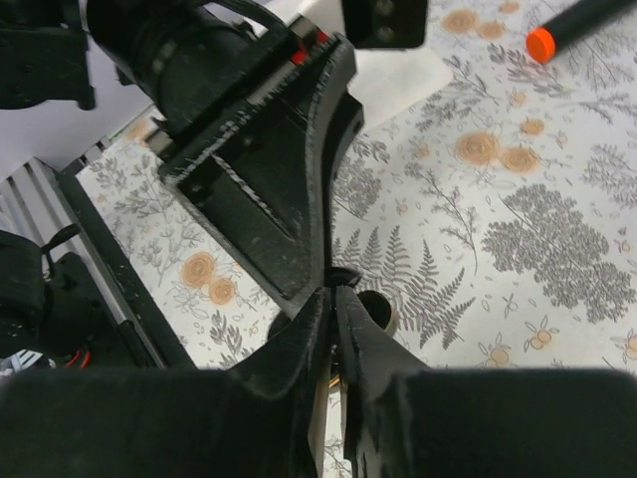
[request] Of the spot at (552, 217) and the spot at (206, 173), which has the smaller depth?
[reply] The spot at (206, 173).
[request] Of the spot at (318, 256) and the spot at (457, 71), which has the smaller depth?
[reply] The spot at (318, 256).
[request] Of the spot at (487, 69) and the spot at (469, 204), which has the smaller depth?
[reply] The spot at (469, 204).
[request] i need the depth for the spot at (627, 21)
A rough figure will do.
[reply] About 421 millimetres.
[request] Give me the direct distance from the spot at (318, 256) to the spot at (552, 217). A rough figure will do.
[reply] About 271 millimetres.
